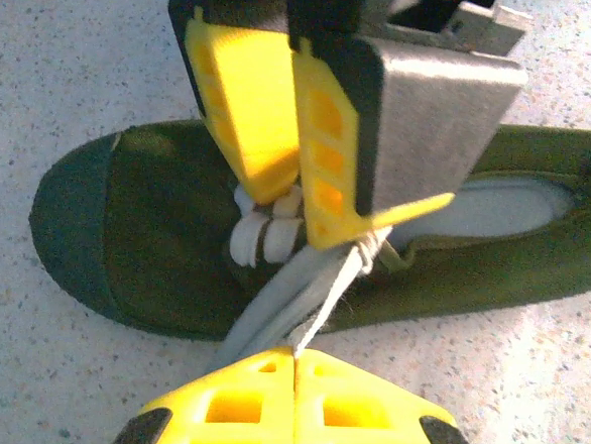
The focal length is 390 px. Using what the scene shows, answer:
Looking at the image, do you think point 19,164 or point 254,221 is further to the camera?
point 19,164

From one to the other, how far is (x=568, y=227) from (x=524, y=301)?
37 millimetres

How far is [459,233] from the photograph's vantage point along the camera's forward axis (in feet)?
0.548

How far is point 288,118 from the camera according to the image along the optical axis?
0.131 m

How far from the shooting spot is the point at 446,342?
0.589ft

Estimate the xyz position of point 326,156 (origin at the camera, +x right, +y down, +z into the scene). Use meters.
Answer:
(0.007, -0.015, 0.092)

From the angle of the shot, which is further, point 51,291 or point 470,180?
point 51,291

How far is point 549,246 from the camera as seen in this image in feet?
0.512

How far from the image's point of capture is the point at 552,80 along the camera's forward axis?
222 mm

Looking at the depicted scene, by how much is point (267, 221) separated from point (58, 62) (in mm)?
197

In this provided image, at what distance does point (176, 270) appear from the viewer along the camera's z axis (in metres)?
0.161

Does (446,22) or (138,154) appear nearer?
(446,22)

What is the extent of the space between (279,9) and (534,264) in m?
0.131

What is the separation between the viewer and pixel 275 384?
0.072m

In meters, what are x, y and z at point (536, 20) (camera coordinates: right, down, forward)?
(0.143, -0.120, 0.236)

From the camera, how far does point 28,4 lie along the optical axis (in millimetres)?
256

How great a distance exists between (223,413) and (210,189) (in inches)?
4.04

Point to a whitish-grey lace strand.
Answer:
(323, 295)
